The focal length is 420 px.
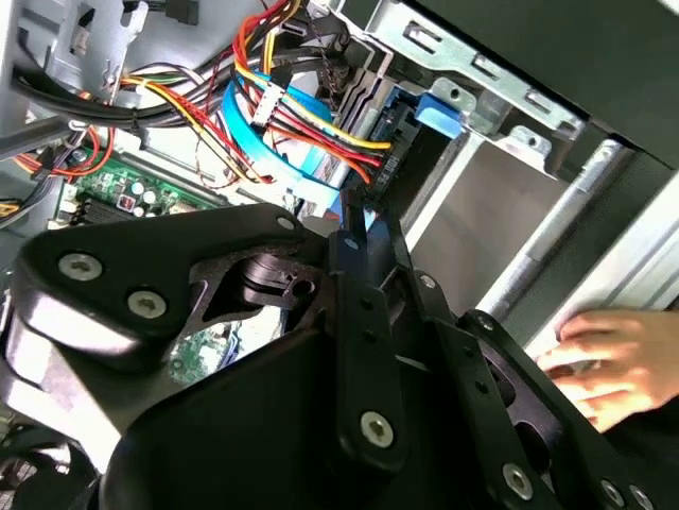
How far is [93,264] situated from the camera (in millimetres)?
71

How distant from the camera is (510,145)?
160 mm

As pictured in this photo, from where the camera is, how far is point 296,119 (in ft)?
0.484

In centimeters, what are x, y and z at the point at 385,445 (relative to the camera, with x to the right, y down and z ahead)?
(0.7, 2.9, 6.4)

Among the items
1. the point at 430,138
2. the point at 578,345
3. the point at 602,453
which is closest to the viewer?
the point at 602,453

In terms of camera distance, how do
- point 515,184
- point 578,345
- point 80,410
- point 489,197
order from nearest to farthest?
point 80,410
point 515,184
point 489,197
point 578,345

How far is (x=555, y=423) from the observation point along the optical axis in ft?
0.312

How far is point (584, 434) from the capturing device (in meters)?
0.093

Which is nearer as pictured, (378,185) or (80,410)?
(80,410)

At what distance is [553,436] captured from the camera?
9.5 centimetres

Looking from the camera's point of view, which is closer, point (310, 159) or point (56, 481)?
point (310, 159)

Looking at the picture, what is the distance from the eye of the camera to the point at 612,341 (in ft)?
1.232

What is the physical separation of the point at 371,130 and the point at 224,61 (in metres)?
0.164

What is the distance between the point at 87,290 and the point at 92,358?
0.011 meters

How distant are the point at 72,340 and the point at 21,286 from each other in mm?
11

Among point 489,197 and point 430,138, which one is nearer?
point 430,138

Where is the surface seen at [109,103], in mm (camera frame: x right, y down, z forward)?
(-127, -83, 232)

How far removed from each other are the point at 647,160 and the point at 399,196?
3.49 inches

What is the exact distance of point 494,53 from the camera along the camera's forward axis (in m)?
0.132

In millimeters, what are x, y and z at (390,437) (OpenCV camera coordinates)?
(8, 29, 66)

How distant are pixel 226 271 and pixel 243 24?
0.352ft

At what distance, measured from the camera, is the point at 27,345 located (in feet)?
0.224
